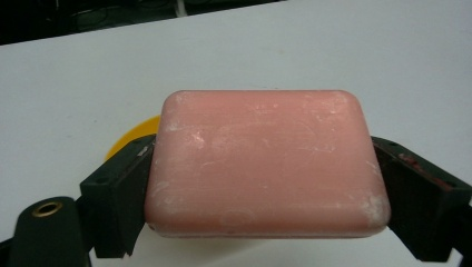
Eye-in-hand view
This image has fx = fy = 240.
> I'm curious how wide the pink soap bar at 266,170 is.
The pink soap bar at 266,170: about 4.8 centimetres.
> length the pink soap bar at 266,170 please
That's around 7.1 centimetres.
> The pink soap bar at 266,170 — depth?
7.3 centimetres from the camera.
